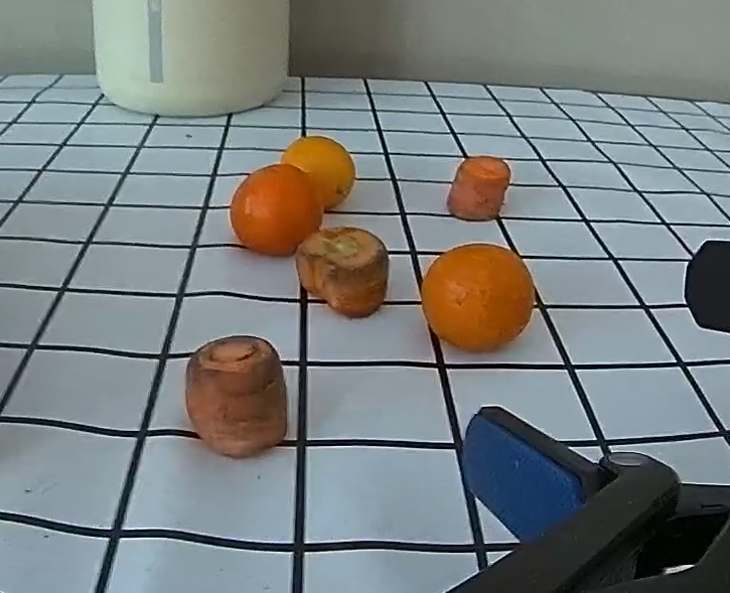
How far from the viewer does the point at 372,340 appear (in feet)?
0.88

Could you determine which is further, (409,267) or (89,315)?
(409,267)

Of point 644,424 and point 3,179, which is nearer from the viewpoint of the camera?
point 644,424

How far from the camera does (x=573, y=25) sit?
587mm

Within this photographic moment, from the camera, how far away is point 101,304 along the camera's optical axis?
27.3 centimetres

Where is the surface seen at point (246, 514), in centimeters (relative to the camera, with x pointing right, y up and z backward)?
(-3.0, -5.8, -19.3)

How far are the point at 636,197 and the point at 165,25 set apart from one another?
296 millimetres

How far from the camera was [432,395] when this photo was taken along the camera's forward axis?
0.24m

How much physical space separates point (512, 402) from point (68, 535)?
0.469 feet

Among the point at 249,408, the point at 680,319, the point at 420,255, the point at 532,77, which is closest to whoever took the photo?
the point at 249,408

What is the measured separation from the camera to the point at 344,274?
0.892ft

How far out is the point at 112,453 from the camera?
0.21m

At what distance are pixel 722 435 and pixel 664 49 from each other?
47.2cm

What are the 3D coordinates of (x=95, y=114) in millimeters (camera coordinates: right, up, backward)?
(-175, 119, -459)

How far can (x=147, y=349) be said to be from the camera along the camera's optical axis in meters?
0.25

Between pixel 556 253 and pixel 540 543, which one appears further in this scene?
pixel 556 253

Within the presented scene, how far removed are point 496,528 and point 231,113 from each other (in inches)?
13.90

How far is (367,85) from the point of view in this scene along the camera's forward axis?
551 millimetres

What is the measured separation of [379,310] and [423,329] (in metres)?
0.02

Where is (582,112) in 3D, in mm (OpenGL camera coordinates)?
(165, 132, -533)

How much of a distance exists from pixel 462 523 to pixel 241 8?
0.35 meters

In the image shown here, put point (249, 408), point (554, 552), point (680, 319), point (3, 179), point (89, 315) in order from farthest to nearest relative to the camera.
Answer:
point (3, 179), point (680, 319), point (89, 315), point (249, 408), point (554, 552)

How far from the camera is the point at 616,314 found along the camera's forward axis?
0.969 feet
